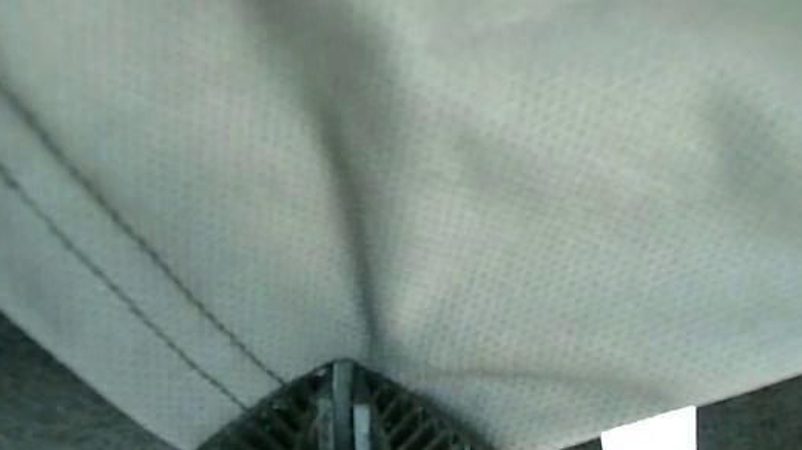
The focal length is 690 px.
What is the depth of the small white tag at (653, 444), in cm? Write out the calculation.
Actual size ≈ 1.7 cm
Endpoints: (602, 446), (696, 443)
Apparent size = √((696 - 602)² + (446 - 443)²) = 94 px
Depth = focal length × actual size / apparent size = 690 × 1.7 / 94 = 12.5 cm
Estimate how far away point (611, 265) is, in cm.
12.7
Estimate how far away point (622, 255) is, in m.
0.127
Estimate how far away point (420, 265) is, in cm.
11.8
